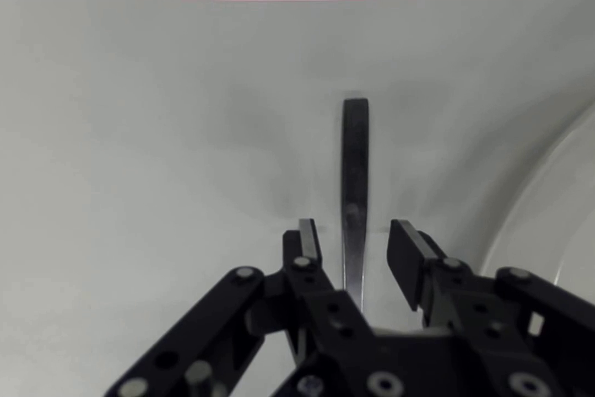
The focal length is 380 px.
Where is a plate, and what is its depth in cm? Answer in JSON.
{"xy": [594, 188], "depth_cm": 16.5}
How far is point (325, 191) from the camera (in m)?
0.170
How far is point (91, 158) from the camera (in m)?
0.165
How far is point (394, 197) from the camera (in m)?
0.171
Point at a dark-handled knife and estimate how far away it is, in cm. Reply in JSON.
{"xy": [355, 155], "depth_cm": 16.2}
